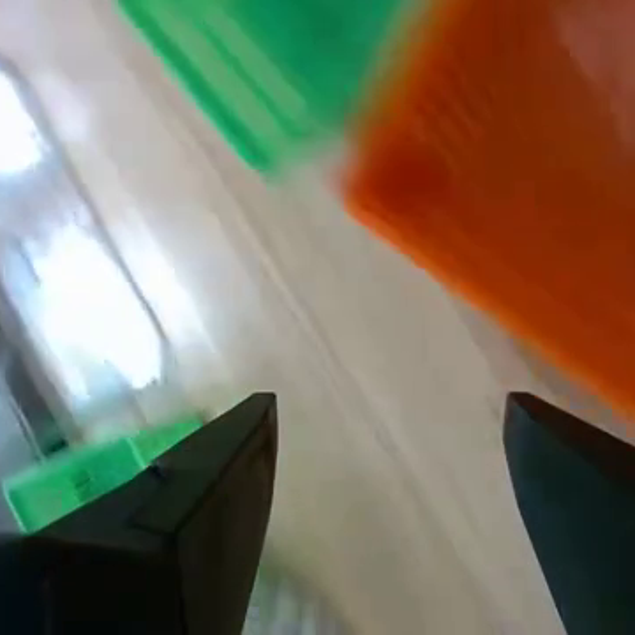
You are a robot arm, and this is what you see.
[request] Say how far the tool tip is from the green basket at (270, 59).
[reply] Around 23.3 cm.
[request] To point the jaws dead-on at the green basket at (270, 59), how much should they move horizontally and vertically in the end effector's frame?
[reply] Left 4.9 cm / up 8.2 cm.
